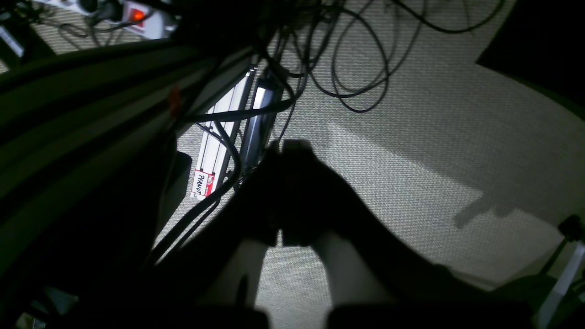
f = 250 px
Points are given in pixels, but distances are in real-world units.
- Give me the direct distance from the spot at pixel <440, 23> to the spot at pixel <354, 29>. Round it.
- 6 inches
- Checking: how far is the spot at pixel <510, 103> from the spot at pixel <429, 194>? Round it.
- 10 inches
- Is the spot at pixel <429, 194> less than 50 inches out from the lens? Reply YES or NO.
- YES
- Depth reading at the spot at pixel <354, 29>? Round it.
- 18 inches
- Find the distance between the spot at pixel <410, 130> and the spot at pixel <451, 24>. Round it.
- 8 inches
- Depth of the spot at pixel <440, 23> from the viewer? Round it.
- 18 inches
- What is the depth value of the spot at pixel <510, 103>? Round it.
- 20 inches
